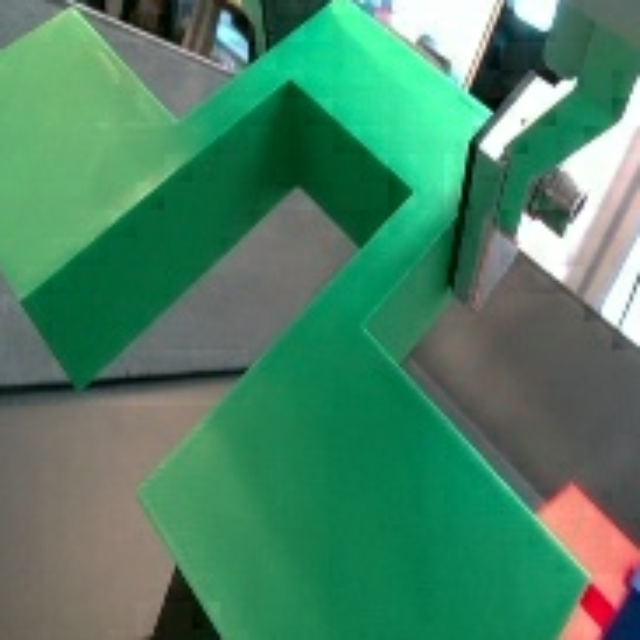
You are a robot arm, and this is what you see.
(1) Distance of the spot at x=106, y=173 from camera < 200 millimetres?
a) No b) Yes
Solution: b)
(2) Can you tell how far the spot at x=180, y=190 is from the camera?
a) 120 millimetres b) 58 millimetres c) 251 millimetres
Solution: a)
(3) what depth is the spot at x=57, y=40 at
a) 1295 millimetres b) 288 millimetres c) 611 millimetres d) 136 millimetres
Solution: d)
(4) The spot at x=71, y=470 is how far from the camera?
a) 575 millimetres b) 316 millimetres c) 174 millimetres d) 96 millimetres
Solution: b)
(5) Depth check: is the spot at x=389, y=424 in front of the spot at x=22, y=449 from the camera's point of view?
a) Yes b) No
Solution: a)
